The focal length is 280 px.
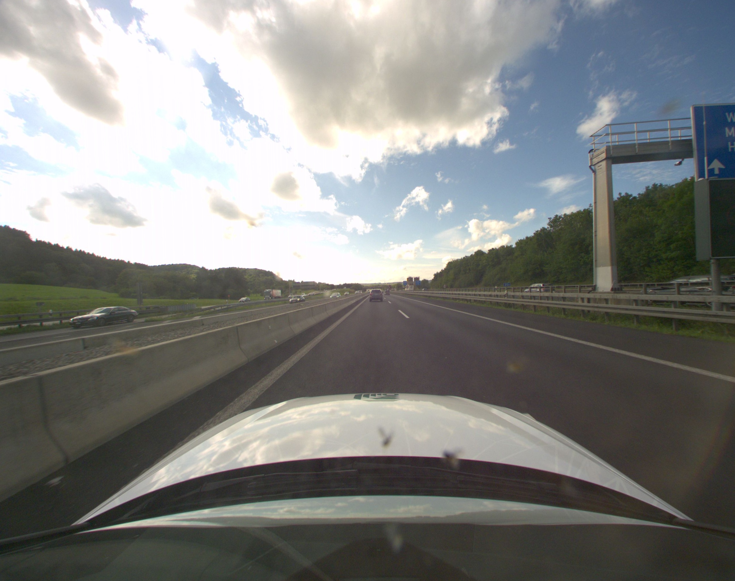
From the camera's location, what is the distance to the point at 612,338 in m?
7.89

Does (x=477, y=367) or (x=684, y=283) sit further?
(x=684, y=283)

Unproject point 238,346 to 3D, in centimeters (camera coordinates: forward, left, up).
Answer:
(597, 291, -124)

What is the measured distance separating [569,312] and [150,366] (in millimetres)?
17625

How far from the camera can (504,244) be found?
7822 centimetres

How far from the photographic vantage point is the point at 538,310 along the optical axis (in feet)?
60.3

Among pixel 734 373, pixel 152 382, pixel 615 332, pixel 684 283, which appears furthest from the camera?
pixel 684 283

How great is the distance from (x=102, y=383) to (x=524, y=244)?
79527 mm

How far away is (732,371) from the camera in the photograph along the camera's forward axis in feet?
15.4

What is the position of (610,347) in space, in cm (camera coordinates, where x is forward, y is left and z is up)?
(675, -584, -142)

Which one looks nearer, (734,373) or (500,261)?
(734,373)

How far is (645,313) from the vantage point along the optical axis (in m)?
9.73

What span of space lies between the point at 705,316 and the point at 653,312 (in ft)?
4.87

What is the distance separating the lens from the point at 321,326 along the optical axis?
40.0 ft

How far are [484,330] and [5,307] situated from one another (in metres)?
54.9

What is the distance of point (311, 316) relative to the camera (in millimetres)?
12616

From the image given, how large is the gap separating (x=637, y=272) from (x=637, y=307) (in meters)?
31.1

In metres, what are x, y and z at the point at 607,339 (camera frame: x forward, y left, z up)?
(7.79, -6.65, -1.41)

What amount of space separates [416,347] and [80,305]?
58.7m

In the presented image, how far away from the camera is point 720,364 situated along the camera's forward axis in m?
5.16

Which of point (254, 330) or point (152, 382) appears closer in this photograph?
point (152, 382)

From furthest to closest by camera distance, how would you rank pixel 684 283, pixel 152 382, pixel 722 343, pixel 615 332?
pixel 684 283 > pixel 615 332 > pixel 722 343 > pixel 152 382

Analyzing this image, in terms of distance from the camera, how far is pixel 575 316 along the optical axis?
46.7 ft
